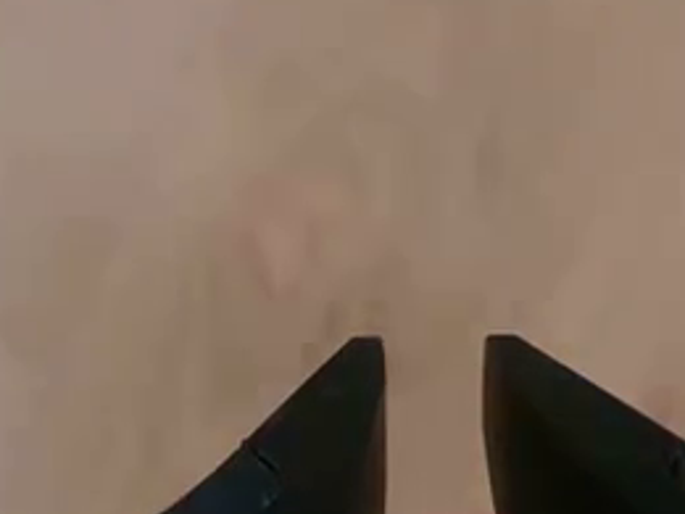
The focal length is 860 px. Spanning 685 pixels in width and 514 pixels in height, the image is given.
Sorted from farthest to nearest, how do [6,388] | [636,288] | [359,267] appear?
[636,288], [359,267], [6,388]

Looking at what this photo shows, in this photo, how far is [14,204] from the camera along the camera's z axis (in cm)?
16.2

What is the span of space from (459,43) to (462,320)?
62 mm

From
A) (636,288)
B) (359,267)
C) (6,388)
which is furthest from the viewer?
(636,288)

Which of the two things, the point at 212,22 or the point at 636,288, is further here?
the point at 636,288

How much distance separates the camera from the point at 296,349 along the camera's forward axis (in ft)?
0.587

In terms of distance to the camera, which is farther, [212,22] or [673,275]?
[673,275]

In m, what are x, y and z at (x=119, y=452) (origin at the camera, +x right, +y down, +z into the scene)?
(-0.044, 0.038, 0.169)

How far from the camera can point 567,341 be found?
19.8cm

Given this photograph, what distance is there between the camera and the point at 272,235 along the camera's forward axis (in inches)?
6.98

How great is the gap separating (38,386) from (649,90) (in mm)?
153

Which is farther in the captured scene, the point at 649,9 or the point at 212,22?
the point at 649,9

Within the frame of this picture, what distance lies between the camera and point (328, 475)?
69 millimetres

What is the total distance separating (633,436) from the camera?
0.247 ft

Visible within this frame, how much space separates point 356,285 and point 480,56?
0.193ft

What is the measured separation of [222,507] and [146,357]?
11.0 cm

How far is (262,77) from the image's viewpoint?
0.578 ft

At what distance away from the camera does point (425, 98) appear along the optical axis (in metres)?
0.187

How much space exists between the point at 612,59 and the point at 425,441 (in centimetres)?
10.0

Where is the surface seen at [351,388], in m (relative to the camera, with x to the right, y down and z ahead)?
(0.001, 0.013, 0.087)

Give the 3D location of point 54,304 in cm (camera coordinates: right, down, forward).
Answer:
(-5.5, 0.9, 16.5)

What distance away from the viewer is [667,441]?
0.074 meters
